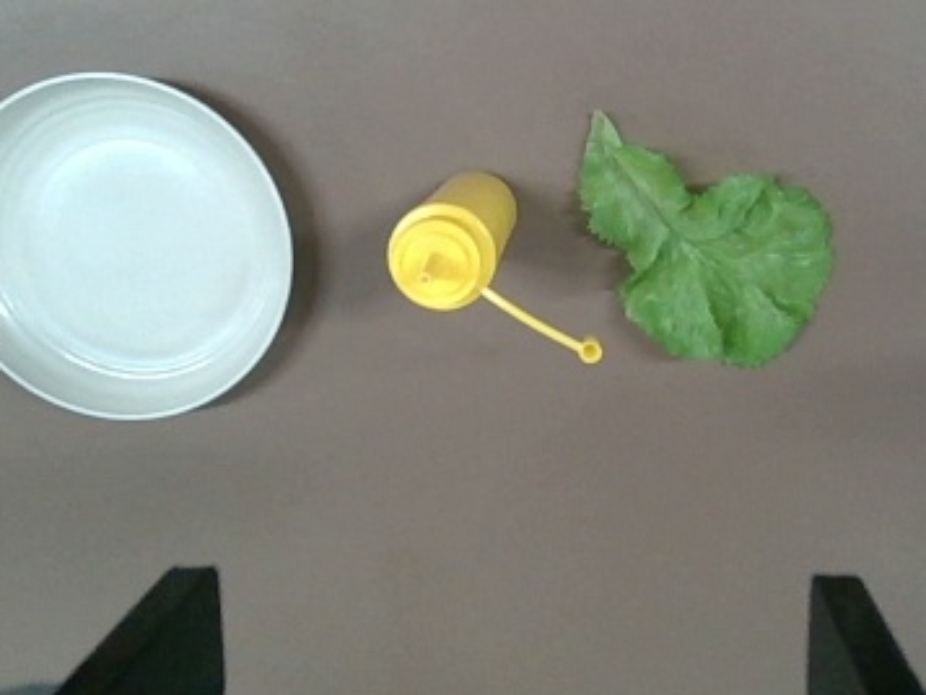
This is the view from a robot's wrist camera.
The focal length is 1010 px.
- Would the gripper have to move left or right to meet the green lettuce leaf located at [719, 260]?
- Right.
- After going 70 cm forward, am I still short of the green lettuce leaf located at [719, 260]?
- No.
